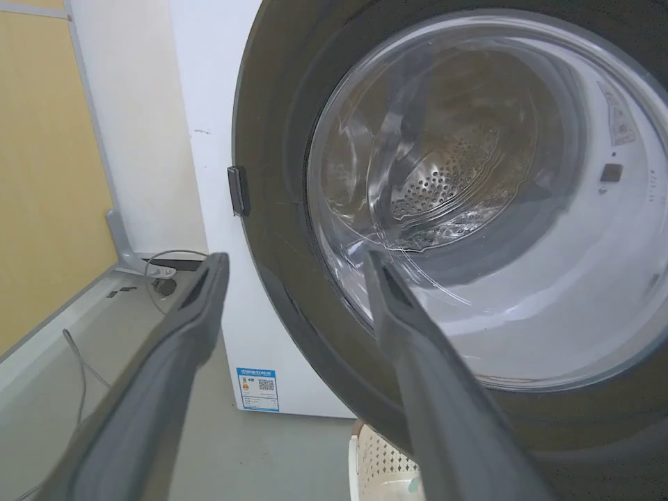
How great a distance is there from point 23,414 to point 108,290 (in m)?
0.450

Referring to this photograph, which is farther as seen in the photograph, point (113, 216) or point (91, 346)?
point (113, 216)

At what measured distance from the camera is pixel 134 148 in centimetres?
98.1

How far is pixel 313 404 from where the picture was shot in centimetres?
62.3

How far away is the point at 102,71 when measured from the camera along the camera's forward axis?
885 millimetres

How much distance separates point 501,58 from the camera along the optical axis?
0.364m

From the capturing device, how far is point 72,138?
2.837ft

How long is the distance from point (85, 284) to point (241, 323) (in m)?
0.716

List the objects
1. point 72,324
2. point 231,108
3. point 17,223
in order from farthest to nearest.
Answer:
point 72,324 → point 17,223 → point 231,108

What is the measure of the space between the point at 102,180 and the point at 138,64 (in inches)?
14.53

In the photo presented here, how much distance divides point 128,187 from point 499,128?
106.4 centimetres

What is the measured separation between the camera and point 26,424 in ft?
2.084

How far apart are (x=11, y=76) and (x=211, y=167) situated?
701 millimetres

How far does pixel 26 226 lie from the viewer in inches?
29.26

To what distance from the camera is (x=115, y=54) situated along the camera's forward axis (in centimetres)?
86.5

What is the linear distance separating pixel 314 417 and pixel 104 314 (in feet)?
2.351

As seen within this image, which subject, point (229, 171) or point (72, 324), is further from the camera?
point (72, 324)

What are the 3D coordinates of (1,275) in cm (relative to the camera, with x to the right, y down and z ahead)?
(-75.4, 5.8, 68.7)

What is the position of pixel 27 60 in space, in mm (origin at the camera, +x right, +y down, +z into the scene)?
(-729, -455, 708)

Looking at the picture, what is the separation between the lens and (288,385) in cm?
60.2

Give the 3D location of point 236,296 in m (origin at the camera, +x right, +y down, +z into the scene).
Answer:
(-0.150, 0.071, 0.513)

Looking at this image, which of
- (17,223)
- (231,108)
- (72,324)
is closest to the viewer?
(231,108)

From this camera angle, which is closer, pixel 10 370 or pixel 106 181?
pixel 10 370
